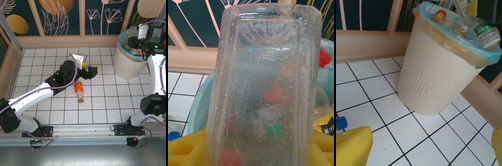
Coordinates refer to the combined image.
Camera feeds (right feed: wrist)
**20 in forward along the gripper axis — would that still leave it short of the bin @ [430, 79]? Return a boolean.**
False

